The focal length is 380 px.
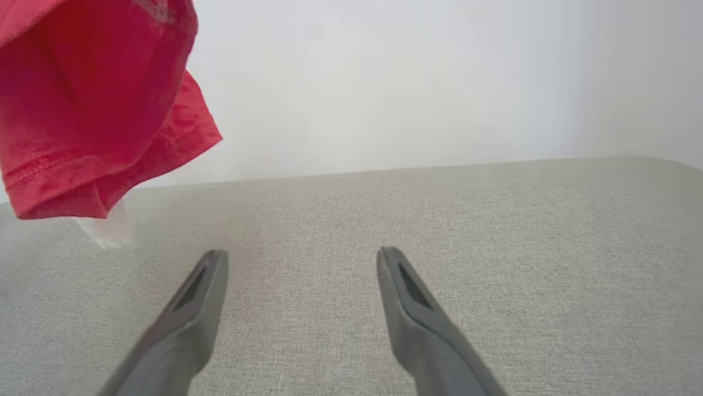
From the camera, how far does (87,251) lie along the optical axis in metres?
0.350

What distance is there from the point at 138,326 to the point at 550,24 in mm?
637

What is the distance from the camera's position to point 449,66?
23.73 inches

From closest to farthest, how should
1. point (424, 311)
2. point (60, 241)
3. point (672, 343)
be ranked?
point (424, 311)
point (672, 343)
point (60, 241)

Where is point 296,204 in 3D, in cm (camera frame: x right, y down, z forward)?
(-6.0, 0.7, 40.6)

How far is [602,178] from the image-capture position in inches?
16.44

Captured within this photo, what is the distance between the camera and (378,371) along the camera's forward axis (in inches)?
8.51

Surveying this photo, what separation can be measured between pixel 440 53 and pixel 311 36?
7.64 inches

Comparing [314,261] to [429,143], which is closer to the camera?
[314,261]

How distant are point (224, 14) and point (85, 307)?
1.554ft

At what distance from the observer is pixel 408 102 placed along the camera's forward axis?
2.056 feet

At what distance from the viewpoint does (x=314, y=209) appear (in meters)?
0.390

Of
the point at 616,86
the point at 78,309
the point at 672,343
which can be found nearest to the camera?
the point at 672,343

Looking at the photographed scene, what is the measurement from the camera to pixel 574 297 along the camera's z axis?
0.258 meters

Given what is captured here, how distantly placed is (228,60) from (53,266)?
406mm

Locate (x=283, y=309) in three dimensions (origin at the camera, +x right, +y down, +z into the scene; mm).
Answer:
(-50, 82, 263)

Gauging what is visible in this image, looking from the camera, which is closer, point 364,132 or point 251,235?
point 251,235

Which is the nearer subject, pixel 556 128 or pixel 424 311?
pixel 424 311

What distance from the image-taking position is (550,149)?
0.646m

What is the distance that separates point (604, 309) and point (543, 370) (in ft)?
0.228

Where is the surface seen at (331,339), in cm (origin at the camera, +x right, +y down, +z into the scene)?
(-1.3, 9.3, 23.7)

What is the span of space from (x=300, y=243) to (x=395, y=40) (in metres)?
0.389

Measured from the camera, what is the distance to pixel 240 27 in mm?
587
